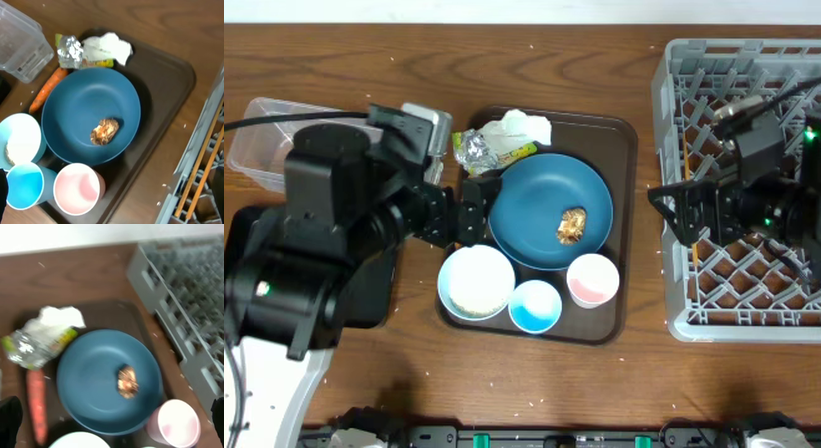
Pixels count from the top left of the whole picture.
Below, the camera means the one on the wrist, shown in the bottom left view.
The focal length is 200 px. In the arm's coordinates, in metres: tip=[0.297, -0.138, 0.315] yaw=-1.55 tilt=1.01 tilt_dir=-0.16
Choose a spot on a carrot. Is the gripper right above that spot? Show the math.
Carrot: at (35, 404)
Going straight down, the gripper lands at: (71, 439)
Gap right in the picture ≈ -0.065 m
Gap up in the picture ≈ 0.054 m
Picture right, in the arm's axes = (cos(yaw), sin(yaw)) = (cos(-1.55), sin(-1.55)) = (0.021, -1.000)
Picture up, in the arm's axes = (-sin(yaw), cos(yaw)) = (1.000, 0.021)
Move = gap right × picture right + gap up × picture up = -0.065 × (0.021, -1.000) + 0.054 × (1.000, 0.021) = (0.053, 0.066) m
New position = tip + move = (0.297, -0.138) + (0.053, 0.066) = (0.350, -0.072) m
Length of the move = √(0.053² + 0.066²) = 0.085 m
Lined up (within 0.02 m)? 0.085 ≥ 0.02, so no
